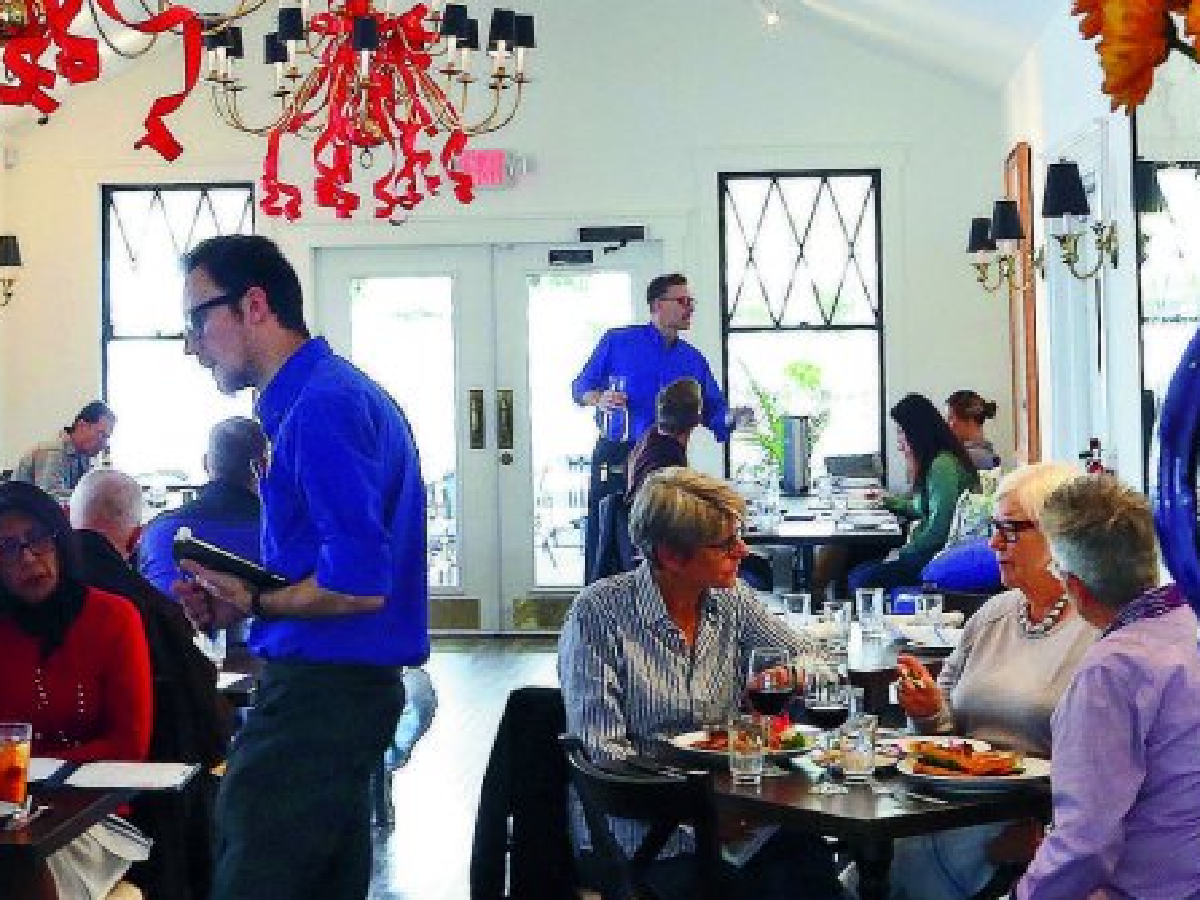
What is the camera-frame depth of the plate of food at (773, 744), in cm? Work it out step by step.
Edges: (662, 739), (816, 739)
Physical span parallel to the image plane ≈ 30.9 cm
Span in the image = 816 - 662 = 154 px
Focal length ≈ 2270 px
Depth = focal length × physical span / span in the image = 2270 × 30.9 / 154 = 455.5 cm
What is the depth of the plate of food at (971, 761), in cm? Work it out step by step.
Edges: (894, 767), (1049, 770)
Physical span parallel to the image plane ≈ 29.5 cm
Span in the image = √((1049 - 894)² + (770 - 767)²) = 155 px
Depth = focal length × physical span / span in the image = 2270 × 29.5 / 155 = 432.0 cm
